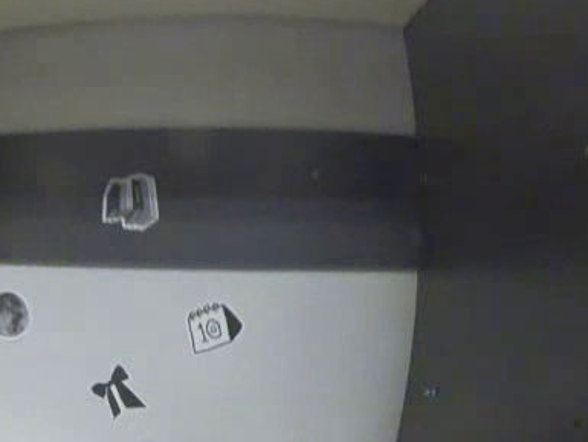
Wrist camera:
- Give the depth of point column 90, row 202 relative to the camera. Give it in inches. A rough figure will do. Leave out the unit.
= 15
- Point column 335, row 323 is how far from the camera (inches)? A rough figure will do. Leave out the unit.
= 16
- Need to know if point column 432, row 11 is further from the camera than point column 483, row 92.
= yes
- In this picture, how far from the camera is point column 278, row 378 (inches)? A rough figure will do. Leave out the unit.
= 16
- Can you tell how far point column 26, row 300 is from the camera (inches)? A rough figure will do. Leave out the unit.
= 15
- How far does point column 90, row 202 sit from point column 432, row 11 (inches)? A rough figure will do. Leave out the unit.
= 13
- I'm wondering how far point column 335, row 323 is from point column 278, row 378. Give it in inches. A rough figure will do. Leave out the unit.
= 3
